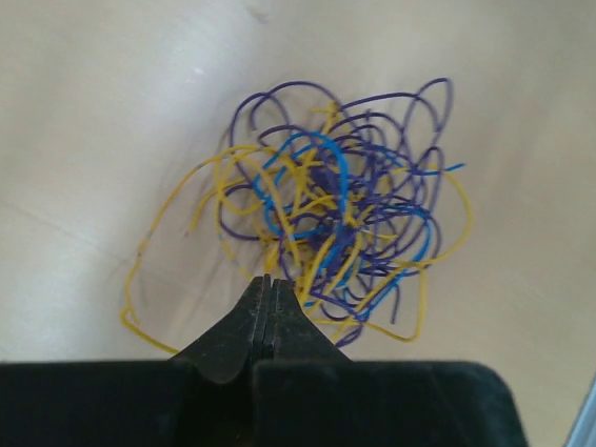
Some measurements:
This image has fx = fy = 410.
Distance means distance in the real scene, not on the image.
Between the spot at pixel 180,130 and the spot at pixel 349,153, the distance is 88 mm.
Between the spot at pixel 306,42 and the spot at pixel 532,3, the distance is 160 mm.
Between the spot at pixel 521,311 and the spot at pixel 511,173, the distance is 94 mm.
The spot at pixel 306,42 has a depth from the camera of 220 mm.
